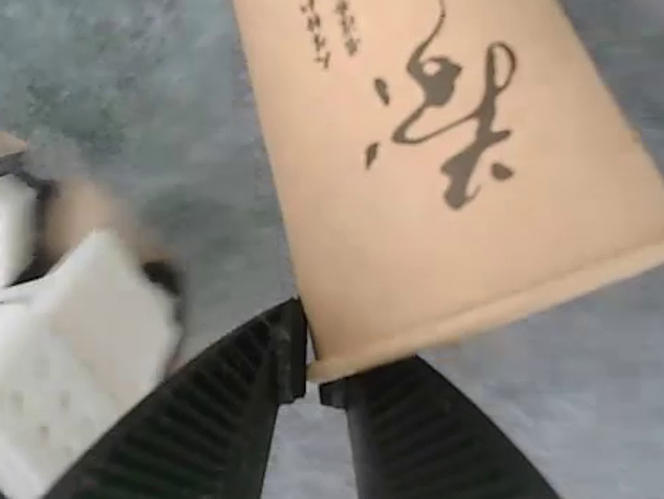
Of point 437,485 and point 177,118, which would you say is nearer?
point 437,485

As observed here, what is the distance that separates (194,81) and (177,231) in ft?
0.165

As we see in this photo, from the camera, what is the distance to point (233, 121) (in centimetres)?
19.5

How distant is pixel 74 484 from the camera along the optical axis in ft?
0.281

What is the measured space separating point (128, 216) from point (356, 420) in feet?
0.433

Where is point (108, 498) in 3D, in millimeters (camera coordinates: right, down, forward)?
(-28, 31, 84)

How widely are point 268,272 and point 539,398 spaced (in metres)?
0.115

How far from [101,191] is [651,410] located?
0.716 ft

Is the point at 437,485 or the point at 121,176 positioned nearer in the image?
the point at 437,485

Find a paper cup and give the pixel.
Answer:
(445,122)

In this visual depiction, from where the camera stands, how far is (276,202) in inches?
8.20

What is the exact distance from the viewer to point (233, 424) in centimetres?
9.9

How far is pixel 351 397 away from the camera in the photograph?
11.0cm

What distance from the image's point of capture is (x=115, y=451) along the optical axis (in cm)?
9.1

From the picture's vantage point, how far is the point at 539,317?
0.758 feet

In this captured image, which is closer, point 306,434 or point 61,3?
point 61,3

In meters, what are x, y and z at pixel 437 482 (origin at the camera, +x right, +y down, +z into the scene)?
(0.014, 0.031, 0.088)

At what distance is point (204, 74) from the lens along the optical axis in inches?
7.39
